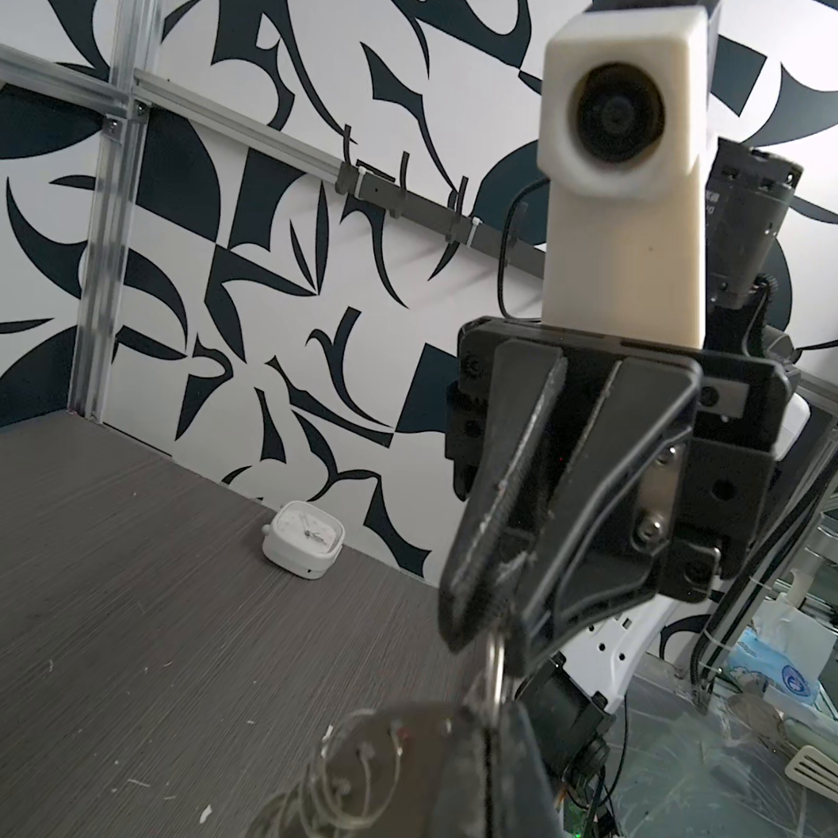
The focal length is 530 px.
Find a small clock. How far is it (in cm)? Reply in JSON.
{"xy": [304, 535], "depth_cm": 69.0}
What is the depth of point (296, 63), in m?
0.677
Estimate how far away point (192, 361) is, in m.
0.808
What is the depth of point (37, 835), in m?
0.365
